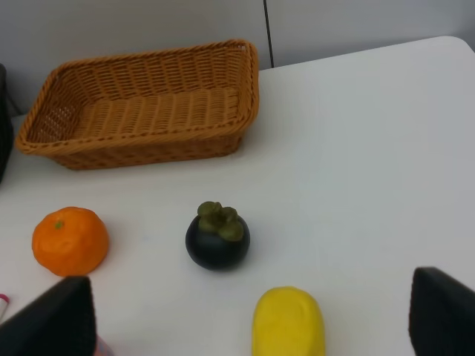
Query: When the wrist drifts right in the image from above the orange at 70,240, is it going away from or toward the mangosteen?
Result: toward
Query: Would the horizontal pixel coordinate of the centre be larger than that of the tan basket at 142,104?
Result: yes
Query: If this photo were rotated a quarter turn counterclockwise, would the lemon end up above or below the orange at 70,240?
Result: above
Query: To describe the mangosteen compared to the tan basket at 142,104 in real life, which word is accurate, bigger or smaller?
Result: smaller
Query: Claim one says the mangosteen is the smaller object; claim two says the tan basket at 142,104 is the smaller object. Which is right, claim two or claim one?
Result: claim one
Query: Which side of the mangosteen, left or right from the camera's view, is farther from the lemon for a hand to reach in?
Result: left
